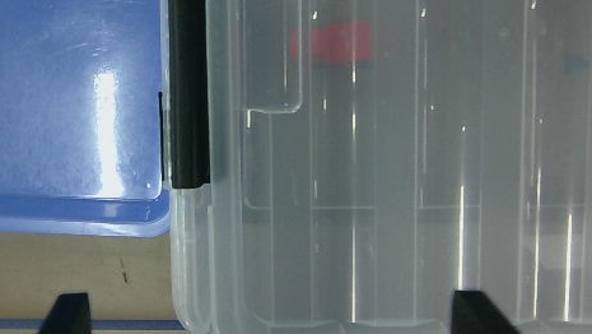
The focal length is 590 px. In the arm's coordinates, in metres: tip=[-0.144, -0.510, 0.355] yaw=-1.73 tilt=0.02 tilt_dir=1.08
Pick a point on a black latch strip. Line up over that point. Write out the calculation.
Black latch strip: pixel (190, 159)
Going straight down, the gripper lands at: (252, 112)
Error right in the picture ≈ -0.039 m
Error up in the picture ≈ -0.002 m
Picture right, in the arm's axes = (cos(yaw), sin(yaw)) = (cos(-1.73), sin(-1.73)) = (-0.159, -0.987)
Picture up, in the arm's axes = (-sin(yaw), cos(yaw)) = (0.987, -0.159)
Move = error right × picture right + error up × picture up = -0.039 × (-0.159, -0.987) + (-0.002) × (0.987, -0.159) = (0.004, 0.039) m
Target = tip + move = (-0.144, -0.510) + (0.004, 0.039) = (-0.140, -0.471) m
Distance to move = √(0.004² + 0.039²) = 0.039 m
Already lined up (within 0.02 m)? 0.039 ≥ 0.02, so no
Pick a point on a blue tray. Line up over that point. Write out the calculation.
Blue tray: pixel (17, 3)
Going straight down, the gripper lands at: (252, 112)
Error right in the picture ≈ -0.201 m
Error up in the picture ≈ 0.095 m
Picture right, in the arm's axes = (cos(yaw), sin(yaw)) = (cos(-1.73), sin(-1.73)) = (-0.159, -0.987)
Picture up, in the arm's axes = (-sin(yaw), cos(yaw)) = (0.987, -0.159)
Move = error right × picture right + error up × picture up = -0.201 × (-0.159, -0.987) + 0.095 × (0.987, -0.159) = (0.126, 0.183) m
Target = tip + move = (-0.144, -0.510) + (0.126, 0.183) = (-0.018, -0.327) m
Distance to move = √(0.126² + 0.183²) = 0.222 m
Already lined up (within 0.02 m)? 0.222 ≥ 0.02, so no
